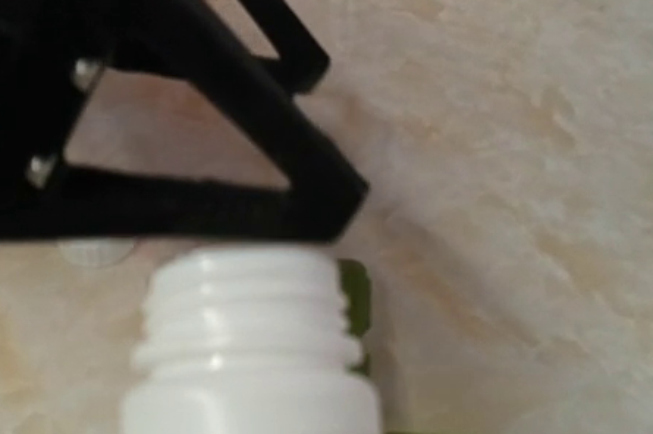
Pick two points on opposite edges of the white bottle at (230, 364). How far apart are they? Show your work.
Actual size: about 2.8 cm
Edge pixels: (135, 364), (355, 364)
Size in pixels = 355 - 135 = 220 px
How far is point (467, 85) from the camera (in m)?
0.355
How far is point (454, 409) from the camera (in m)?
0.212
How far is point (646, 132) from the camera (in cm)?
31.9
